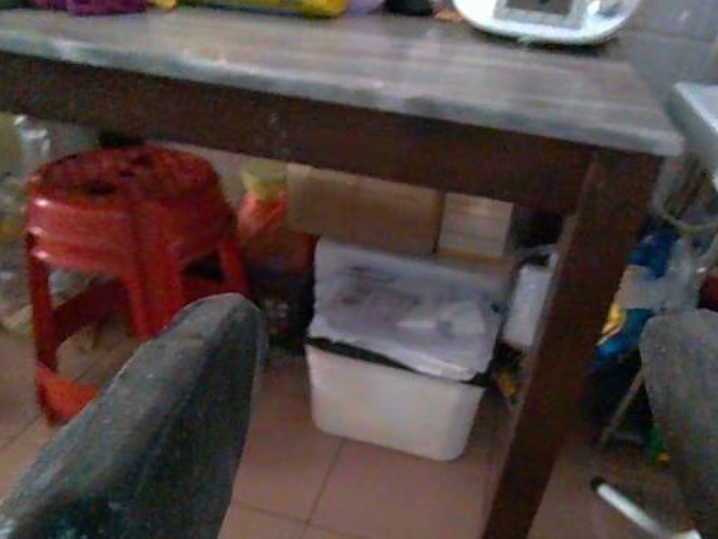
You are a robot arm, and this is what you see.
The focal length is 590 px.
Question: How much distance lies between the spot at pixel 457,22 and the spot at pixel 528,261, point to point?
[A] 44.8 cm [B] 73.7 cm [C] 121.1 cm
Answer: A

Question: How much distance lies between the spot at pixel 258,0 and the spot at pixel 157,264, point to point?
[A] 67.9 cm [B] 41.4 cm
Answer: B

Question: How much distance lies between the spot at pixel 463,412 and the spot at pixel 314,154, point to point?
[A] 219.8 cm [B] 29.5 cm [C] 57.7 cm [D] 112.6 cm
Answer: C

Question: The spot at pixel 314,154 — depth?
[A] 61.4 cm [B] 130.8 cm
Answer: A

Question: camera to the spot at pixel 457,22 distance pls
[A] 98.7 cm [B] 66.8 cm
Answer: A

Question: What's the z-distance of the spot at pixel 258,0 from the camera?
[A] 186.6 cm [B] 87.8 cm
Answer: B

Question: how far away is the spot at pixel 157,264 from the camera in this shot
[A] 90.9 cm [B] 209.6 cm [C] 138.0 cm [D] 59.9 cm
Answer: A

